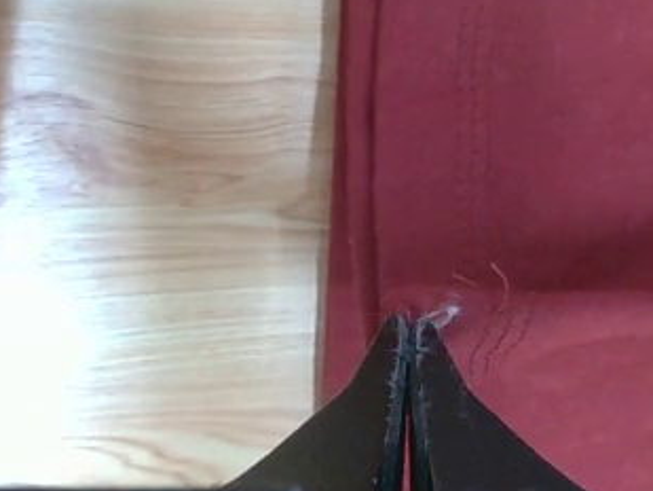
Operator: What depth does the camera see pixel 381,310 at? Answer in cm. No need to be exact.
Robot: It's about 18 centimetres away.
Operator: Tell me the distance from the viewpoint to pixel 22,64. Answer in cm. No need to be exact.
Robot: The camera is 16 centimetres from pixel 22,64.
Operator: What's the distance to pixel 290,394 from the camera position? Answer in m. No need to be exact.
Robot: 0.19 metres, roughly.
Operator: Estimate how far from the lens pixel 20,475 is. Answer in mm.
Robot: The depth is 188 millimetres.
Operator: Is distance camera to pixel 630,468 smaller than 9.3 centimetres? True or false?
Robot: false
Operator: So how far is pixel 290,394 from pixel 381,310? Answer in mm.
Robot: I'd say 30 millimetres.
